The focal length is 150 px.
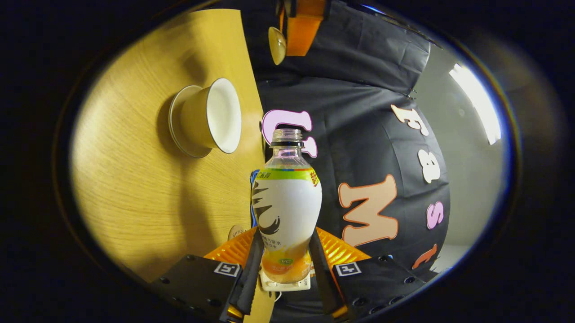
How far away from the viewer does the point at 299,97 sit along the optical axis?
0.708 metres

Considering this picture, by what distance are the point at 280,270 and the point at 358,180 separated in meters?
0.527

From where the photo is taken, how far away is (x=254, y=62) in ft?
2.136

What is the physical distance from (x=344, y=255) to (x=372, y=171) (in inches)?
22.64

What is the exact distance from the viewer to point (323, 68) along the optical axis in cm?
67.1

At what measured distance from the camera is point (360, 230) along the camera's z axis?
450 millimetres

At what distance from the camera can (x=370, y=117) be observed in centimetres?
67.7

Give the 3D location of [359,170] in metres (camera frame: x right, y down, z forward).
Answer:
(0.304, 0.027, 0.557)

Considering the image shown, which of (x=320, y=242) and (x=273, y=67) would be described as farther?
(x=273, y=67)

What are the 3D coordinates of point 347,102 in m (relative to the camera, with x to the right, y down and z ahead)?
(0.332, -0.399, 0.692)

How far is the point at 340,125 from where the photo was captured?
671mm

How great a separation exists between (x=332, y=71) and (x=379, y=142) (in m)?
0.569

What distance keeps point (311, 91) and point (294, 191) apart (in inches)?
31.25

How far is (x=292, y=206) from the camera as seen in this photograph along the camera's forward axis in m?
0.091

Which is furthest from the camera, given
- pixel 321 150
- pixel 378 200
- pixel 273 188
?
pixel 321 150

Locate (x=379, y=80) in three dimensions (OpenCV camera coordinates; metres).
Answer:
(0.620, -0.658, 0.659)

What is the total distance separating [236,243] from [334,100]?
0.827 meters

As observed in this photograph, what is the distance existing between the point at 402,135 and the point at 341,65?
0.622 meters

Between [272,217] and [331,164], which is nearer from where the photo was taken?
[272,217]

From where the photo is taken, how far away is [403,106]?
0.666m

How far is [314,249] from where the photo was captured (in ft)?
0.311

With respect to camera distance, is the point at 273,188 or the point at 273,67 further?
the point at 273,67

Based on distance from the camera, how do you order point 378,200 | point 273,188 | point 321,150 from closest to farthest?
point 273,188 → point 378,200 → point 321,150
